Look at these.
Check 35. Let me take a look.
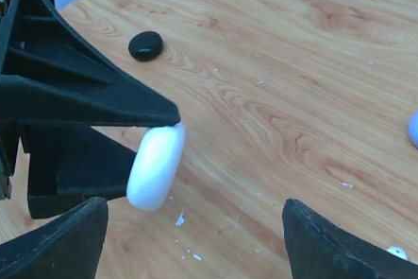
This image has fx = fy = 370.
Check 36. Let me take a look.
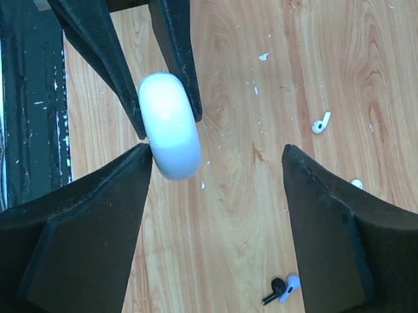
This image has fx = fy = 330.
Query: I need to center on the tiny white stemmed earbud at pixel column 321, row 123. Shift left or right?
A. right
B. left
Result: A. right
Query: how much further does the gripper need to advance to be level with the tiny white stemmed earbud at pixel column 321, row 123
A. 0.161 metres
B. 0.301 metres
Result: A. 0.161 metres
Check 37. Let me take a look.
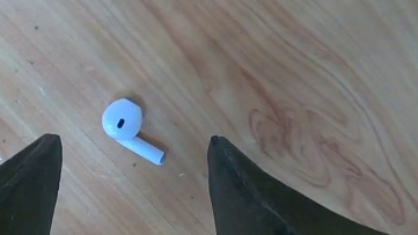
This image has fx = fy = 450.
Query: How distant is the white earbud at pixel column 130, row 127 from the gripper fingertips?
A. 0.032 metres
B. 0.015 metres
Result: A. 0.032 metres
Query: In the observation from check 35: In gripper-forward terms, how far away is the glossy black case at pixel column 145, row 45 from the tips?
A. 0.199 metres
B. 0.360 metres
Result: B. 0.360 metres
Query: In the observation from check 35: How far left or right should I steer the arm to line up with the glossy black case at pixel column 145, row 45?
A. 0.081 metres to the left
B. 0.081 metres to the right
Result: A. 0.081 metres to the left
